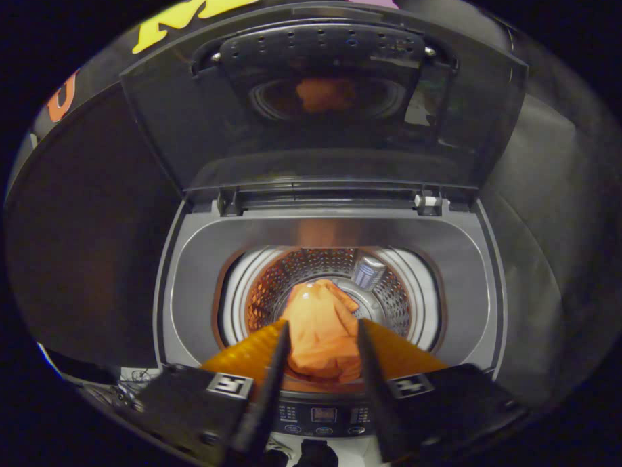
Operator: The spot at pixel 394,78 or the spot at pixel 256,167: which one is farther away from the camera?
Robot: The spot at pixel 256,167
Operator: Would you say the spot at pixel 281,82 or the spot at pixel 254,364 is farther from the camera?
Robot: The spot at pixel 281,82
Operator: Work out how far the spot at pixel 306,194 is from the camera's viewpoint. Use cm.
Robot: About 27.1 centimetres
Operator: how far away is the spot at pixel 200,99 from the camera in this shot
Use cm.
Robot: About 14.6 centimetres
